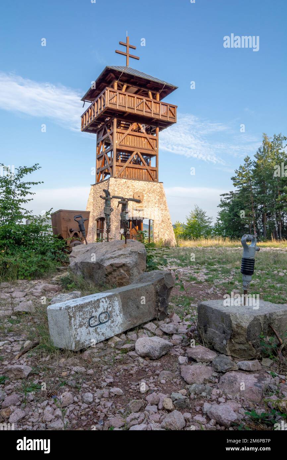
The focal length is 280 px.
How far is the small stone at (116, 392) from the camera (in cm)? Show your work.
Edges: (109, 390), (123, 392)
Physical size ≈ 11.1 cm
Size in the image = √((123 − 109)² + (392 − 390)²) = 14 px
Depth = focal length × physical size ÷ size in the image = 280 × 11.1 ÷ 14 = 222.0 cm
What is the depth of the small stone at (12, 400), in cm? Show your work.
Edges: (1, 403), (21, 398)
Physical size ≈ 16.0 cm
Size in the image = √((21 − 1)² + (403 − 398)²) = 21 px
Depth = focal length × physical size ÷ size in the image = 280 × 16.0 ÷ 21 = 213.3 cm
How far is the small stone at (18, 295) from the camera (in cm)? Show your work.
Edges: (11, 294), (25, 295)
Physical size ≈ 26.8 cm
Size in the image = √((25 − 11)² + (295 − 294)²) = 14 px
Depth = focal length × physical size ÷ size in the image = 280 × 26.8 ÷ 14 = 536.0 cm
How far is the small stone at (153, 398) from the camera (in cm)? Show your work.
Edges: (145, 398), (159, 398)
Physical size ≈ 11.0 cm
Size in the image = 159 − 145 = 14 px
Depth = focal length × physical size ÷ size in the image = 280 × 11.0 ÷ 14 = 220.0 cm
